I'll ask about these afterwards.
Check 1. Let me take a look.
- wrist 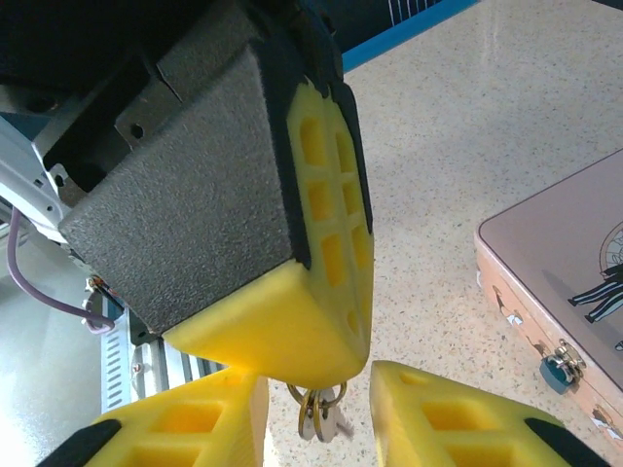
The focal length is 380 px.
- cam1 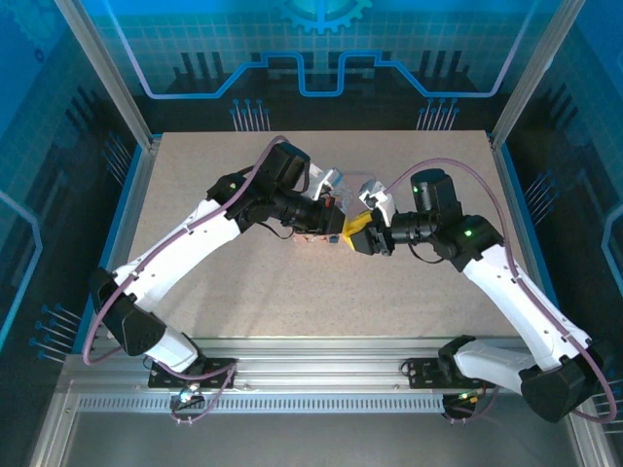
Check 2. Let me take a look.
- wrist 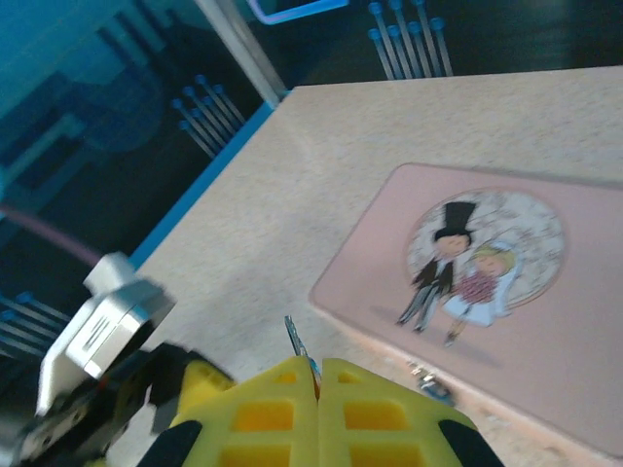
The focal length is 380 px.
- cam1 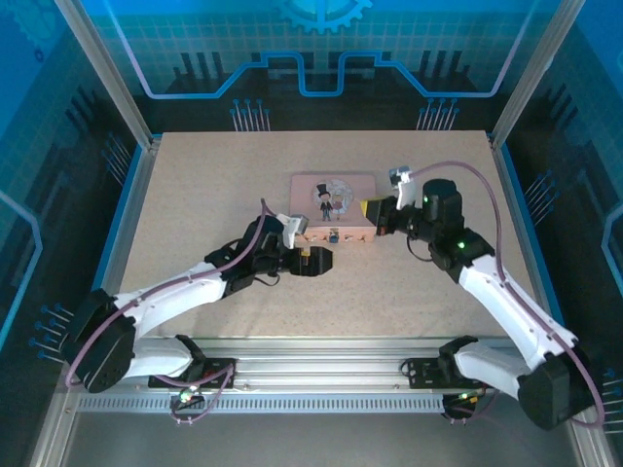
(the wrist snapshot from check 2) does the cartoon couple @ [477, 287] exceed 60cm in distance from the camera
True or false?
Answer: False.
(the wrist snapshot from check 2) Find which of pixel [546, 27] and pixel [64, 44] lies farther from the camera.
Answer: Probably pixel [64, 44].
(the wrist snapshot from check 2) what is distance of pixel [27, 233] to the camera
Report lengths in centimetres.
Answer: Pixel [27, 233] sits about 63.5cm away.
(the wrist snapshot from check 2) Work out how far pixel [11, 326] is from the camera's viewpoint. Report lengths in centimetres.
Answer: Somewhere near 65.0cm.
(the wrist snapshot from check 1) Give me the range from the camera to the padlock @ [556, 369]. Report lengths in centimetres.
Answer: Close to 28.9cm.
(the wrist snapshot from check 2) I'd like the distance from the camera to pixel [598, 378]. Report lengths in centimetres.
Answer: I'd say 20.9cm.
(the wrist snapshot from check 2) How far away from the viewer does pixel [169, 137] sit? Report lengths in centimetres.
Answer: I'd say 76.1cm.
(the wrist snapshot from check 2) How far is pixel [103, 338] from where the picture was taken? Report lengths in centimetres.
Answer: Somewhere near 18.7cm.
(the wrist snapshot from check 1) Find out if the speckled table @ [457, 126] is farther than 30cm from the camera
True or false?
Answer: True.
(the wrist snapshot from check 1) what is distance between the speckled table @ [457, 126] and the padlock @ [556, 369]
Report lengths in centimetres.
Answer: Around 34.7cm, point to point.
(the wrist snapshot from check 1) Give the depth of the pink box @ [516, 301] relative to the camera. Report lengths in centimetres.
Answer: Roughly 31.6cm from the viewpoint.
